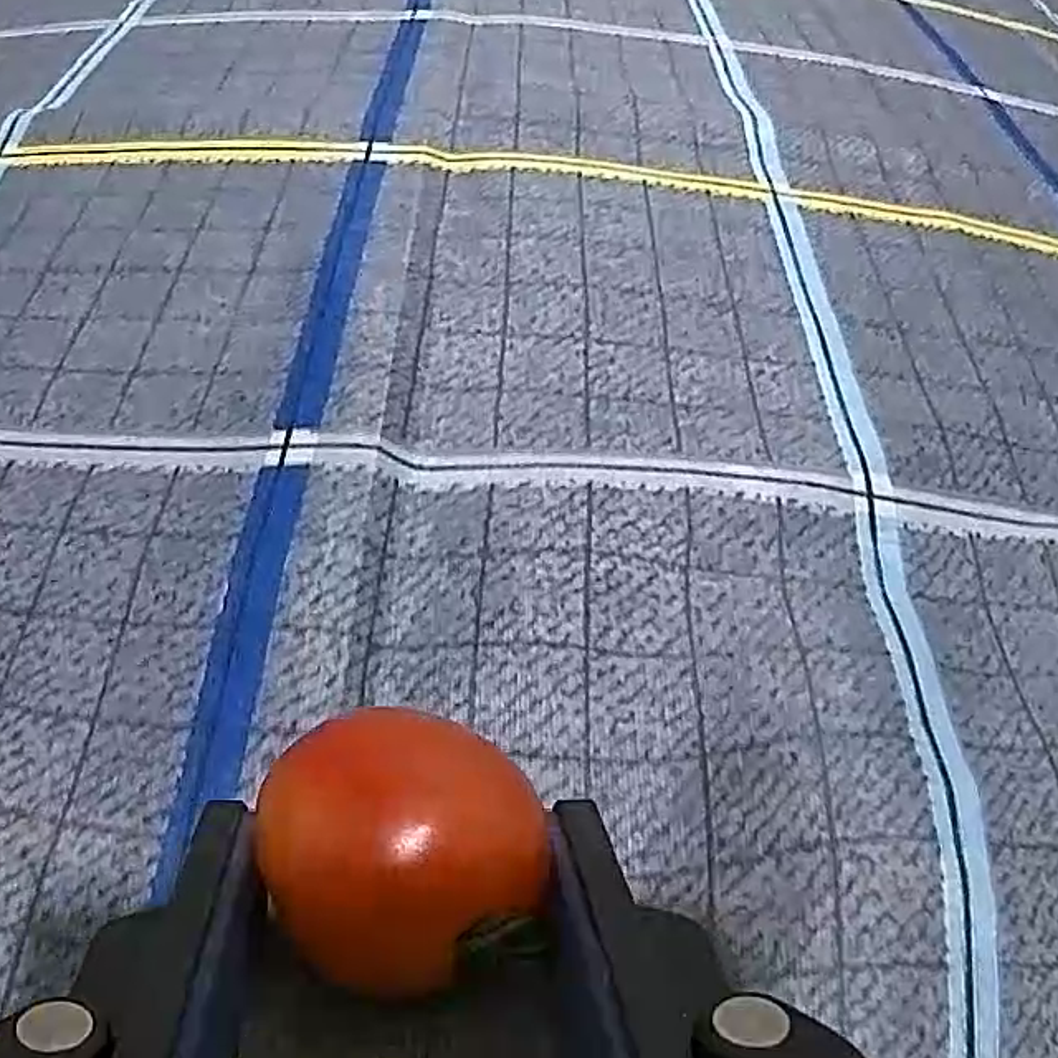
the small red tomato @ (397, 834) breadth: 3 cm.
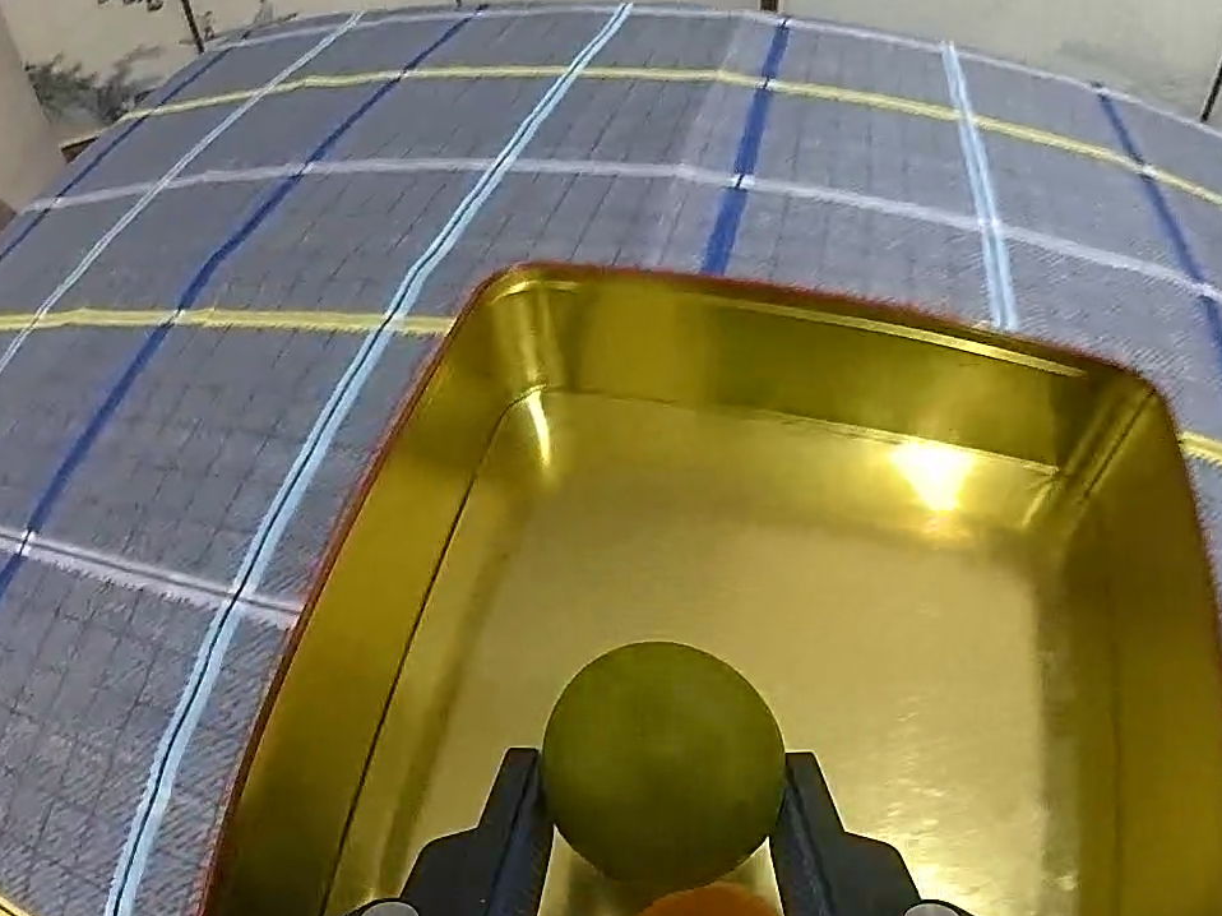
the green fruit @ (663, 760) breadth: 3 cm.
